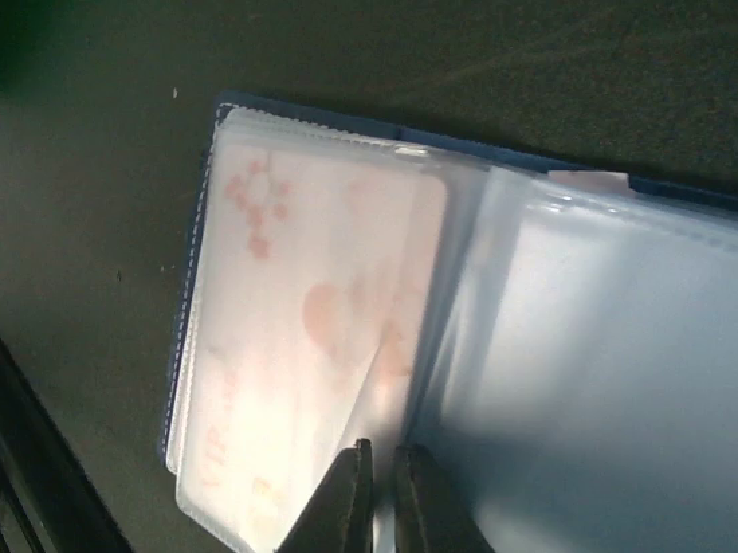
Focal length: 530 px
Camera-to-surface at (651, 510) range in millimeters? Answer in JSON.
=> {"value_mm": 71}
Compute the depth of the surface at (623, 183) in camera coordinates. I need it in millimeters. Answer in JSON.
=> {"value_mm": 76}
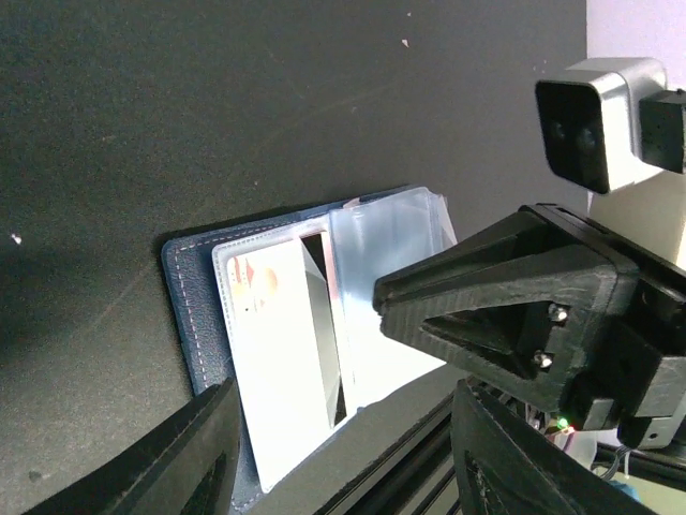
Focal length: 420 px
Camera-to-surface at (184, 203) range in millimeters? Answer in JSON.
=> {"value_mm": 137}
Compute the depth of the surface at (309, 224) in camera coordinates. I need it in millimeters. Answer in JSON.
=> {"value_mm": 169}
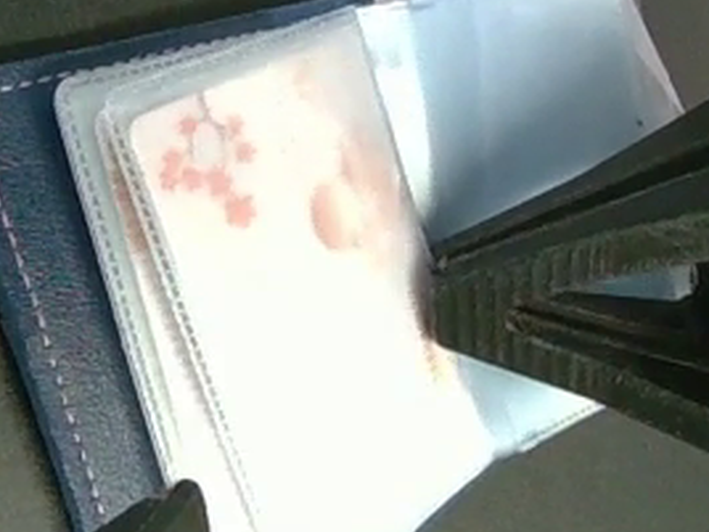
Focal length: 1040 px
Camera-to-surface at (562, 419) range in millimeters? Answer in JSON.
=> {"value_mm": 220}
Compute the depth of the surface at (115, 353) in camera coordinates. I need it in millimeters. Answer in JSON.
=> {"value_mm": 161}
